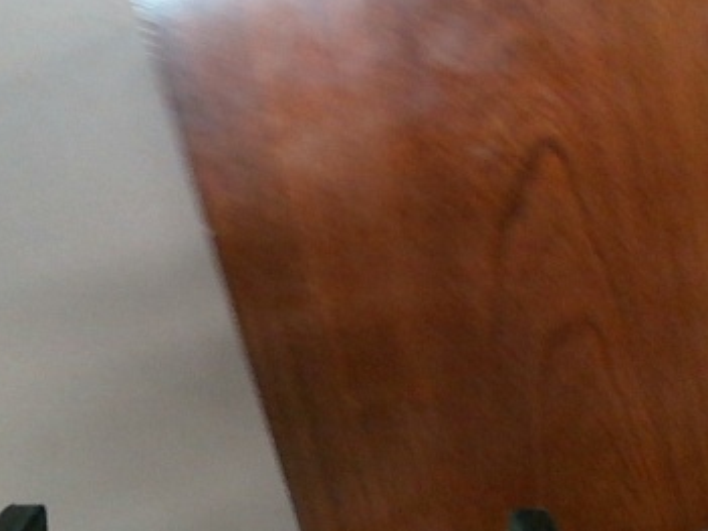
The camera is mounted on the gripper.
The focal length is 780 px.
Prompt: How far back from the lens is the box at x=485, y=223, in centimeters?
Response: About 35.6 centimeters

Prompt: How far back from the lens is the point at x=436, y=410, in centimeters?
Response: About 37.7 centimeters

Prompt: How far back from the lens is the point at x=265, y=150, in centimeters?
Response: About 33.4 centimeters

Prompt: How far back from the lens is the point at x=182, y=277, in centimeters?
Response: About 55.6 centimeters

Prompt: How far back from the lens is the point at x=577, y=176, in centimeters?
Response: About 35.7 centimeters

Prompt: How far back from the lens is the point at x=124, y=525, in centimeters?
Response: About 59.9 centimeters

